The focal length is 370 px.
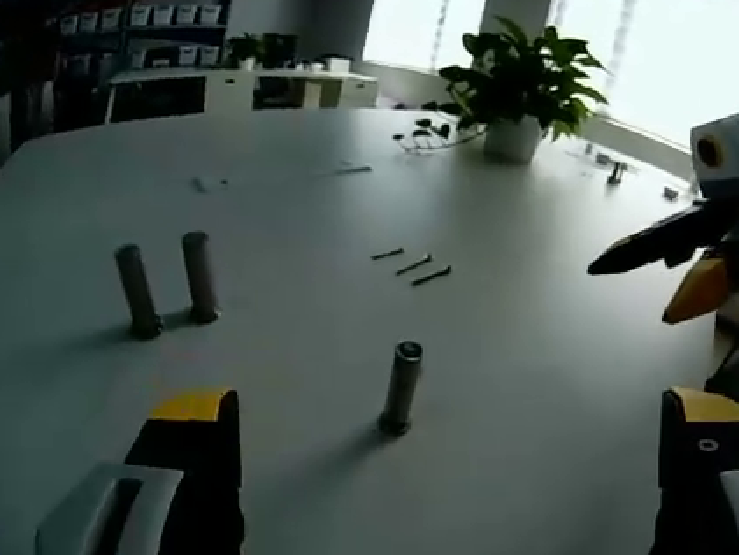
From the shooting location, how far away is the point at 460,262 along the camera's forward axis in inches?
14.99

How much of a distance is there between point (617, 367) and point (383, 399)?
0.195 metres

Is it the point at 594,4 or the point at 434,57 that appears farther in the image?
the point at 434,57

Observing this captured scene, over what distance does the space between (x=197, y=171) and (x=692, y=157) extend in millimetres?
616

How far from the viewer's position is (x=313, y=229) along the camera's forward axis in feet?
1.334

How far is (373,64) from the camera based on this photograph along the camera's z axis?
12.351 ft

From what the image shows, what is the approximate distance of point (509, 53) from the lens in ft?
2.367

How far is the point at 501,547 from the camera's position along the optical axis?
0.467ft

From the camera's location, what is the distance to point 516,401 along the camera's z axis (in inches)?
8.98

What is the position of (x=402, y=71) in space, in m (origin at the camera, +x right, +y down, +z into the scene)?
(0.277, -2.118, 3.423)

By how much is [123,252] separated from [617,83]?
8.756ft

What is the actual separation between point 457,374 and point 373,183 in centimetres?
37.5

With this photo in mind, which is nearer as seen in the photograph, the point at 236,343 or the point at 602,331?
the point at 236,343

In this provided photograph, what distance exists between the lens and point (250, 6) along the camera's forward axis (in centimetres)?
402.5

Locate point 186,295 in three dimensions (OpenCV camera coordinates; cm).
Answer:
(-15.2, 1.9, 28.3)

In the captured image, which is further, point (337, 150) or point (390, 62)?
point (390, 62)

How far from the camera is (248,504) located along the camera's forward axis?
0.156 metres
